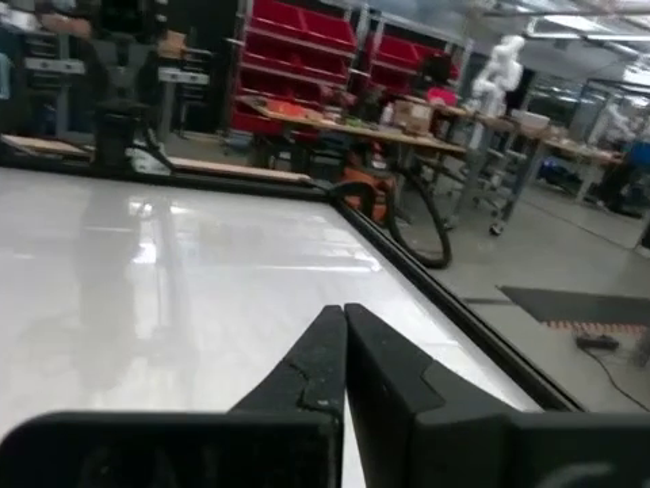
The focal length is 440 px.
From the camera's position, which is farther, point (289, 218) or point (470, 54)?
point (470, 54)

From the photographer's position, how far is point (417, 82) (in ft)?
13.44

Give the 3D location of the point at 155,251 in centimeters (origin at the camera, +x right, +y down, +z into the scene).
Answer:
(-18.4, 0.8, 46.1)

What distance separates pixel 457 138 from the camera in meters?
4.01

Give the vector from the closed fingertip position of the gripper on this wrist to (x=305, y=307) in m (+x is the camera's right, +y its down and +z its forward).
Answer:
(-0.024, 0.044, 0.327)

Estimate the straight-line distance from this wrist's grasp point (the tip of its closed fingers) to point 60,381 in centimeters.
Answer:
24.9

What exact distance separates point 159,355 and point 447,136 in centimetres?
408.3

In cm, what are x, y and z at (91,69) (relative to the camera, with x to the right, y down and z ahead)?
(-22.6, -16.9, 40.7)

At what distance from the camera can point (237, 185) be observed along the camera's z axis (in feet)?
2.29

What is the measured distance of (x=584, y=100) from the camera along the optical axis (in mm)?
5216

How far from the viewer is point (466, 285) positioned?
278.3 cm

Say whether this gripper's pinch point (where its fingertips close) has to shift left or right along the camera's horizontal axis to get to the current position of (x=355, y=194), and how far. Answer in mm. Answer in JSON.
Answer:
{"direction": "right", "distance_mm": 49}

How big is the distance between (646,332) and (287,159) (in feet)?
7.54

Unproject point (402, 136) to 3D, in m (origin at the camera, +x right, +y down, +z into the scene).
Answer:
(0.589, -0.824, 3.389)

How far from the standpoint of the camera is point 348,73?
3.94 m

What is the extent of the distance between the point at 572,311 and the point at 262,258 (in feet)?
9.32

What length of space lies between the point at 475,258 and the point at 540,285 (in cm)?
46.1

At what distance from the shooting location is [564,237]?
4515mm

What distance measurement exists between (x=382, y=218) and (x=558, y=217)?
3.00m

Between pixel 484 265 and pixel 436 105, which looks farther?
pixel 436 105

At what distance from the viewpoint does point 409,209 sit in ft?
12.49

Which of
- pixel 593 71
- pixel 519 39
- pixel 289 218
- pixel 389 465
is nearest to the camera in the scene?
pixel 389 465

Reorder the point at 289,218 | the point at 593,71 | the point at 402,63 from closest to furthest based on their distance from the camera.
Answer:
the point at 289,218
the point at 402,63
the point at 593,71

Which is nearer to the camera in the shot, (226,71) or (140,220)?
(140,220)

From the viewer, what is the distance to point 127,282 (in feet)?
1.29

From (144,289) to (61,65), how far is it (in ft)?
0.77

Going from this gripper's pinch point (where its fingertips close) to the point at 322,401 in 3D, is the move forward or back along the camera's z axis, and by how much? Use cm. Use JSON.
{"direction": "back", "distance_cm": 5.0}
